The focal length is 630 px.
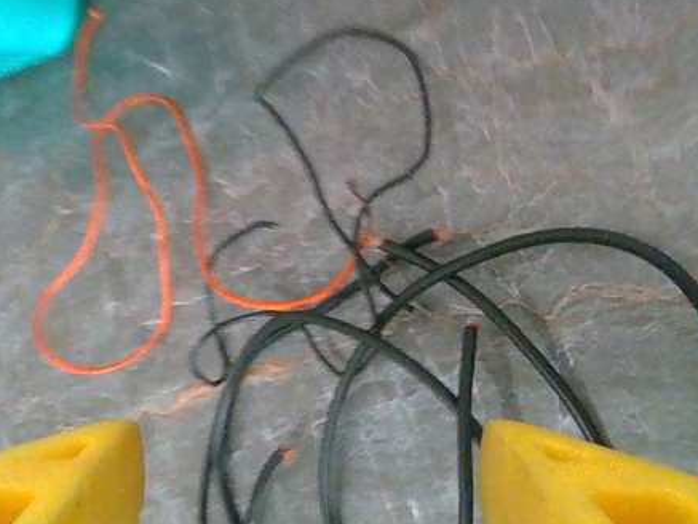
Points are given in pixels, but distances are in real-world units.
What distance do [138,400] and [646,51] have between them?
7.72 inches

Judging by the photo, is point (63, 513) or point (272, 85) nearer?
point (63, 513)

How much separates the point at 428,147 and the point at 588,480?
10.3 centimetres

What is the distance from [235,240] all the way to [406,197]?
63 millimetres

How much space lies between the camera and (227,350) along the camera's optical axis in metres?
0.205

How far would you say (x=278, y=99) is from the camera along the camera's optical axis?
19.0cm

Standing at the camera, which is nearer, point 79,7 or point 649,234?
point 649,234

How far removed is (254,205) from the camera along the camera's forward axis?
196mm

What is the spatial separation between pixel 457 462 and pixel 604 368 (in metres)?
0.044

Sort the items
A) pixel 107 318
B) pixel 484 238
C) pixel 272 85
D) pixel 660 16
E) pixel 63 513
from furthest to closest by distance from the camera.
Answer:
pixel 107 318
pixel 272 85
pixel 484 238
pixel 660 16
pixel 63 513

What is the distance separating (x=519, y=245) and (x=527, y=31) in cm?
5.1

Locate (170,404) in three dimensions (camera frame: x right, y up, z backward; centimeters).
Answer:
(-6.3, -5.0, -22.0)

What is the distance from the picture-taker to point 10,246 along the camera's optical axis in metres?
0.281

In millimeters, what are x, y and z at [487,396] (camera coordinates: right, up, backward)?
(33, -32, -156)

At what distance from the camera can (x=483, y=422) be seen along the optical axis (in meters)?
0.157

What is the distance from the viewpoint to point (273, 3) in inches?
7.49

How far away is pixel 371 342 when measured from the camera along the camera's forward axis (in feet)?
0.547

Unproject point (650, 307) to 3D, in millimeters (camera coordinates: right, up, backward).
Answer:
(63, -9, -136)

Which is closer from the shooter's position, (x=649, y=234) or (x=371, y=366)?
(x=649, y=234)

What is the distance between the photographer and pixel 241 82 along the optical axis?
198 millimetres

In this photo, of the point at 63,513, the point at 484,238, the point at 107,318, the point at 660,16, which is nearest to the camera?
the point at 63,513

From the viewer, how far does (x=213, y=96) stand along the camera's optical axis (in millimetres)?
206

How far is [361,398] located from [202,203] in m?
0.085
